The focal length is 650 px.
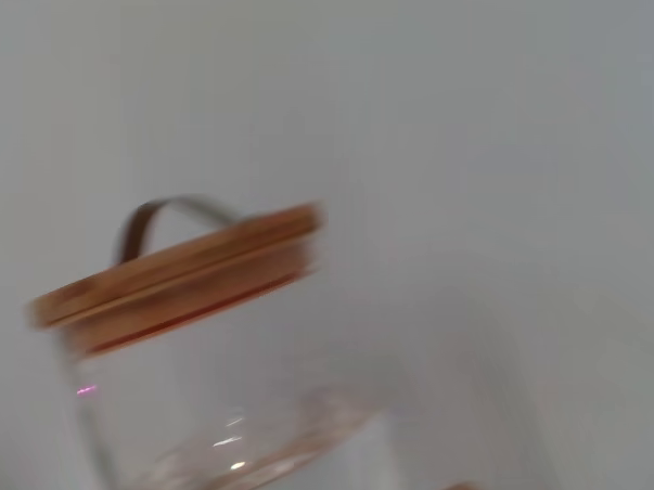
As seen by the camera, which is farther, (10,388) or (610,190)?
(10,388)

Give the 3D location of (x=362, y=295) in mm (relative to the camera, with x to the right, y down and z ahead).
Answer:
(24, 34, 447)

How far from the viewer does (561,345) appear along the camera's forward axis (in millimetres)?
397

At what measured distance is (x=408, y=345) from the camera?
1.430 ft

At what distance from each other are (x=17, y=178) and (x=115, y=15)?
0.547 feet

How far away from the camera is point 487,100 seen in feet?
1.332

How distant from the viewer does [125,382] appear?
1.725ft

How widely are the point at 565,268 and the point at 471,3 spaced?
17.2cm

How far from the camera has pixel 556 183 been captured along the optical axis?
39.1 centimetres

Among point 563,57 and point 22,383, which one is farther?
point 22,383

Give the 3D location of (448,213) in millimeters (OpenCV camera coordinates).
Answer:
(78, -20, 419)

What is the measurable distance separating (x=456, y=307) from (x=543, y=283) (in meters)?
0.056

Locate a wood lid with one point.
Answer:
(171,271)

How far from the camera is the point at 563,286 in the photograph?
39.3cm

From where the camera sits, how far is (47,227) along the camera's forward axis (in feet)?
1.852

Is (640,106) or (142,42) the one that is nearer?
(640,106)

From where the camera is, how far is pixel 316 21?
1.474 feet

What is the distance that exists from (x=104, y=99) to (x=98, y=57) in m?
0.033
